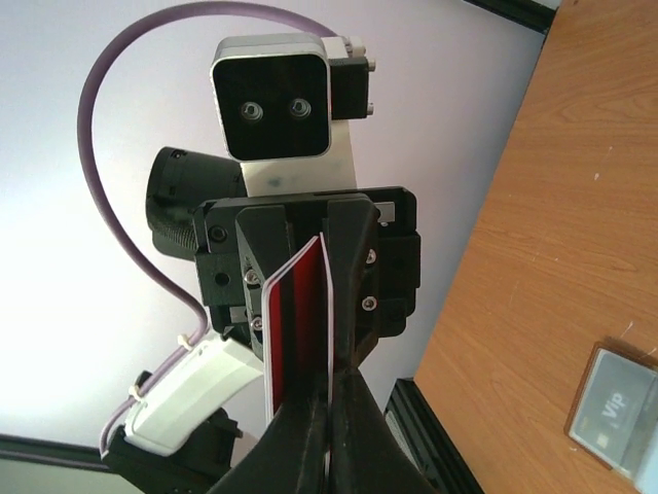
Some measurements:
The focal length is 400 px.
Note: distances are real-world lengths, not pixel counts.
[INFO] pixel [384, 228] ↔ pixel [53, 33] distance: 69.0 centimetres
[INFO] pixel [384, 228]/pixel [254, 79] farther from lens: pixel [384, 228]
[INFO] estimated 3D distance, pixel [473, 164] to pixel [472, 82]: 14.6 centimetres
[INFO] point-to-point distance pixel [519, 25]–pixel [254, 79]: 75.7 centimetres
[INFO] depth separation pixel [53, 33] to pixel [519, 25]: 10.1 centimetres
